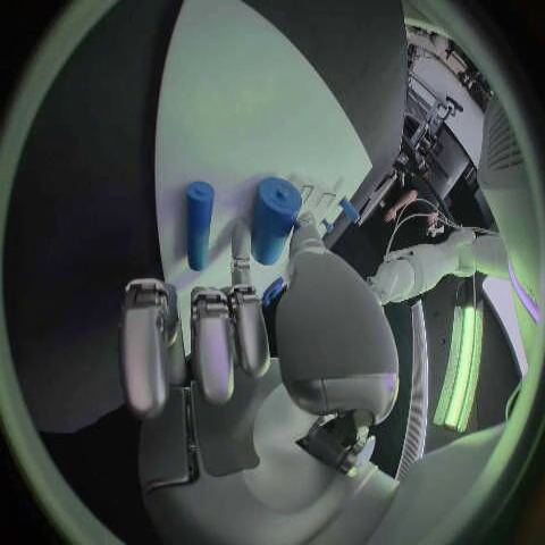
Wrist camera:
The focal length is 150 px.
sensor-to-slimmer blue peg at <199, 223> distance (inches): 2.9
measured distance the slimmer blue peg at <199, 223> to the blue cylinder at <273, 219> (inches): 2.1
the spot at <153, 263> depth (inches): 3.5
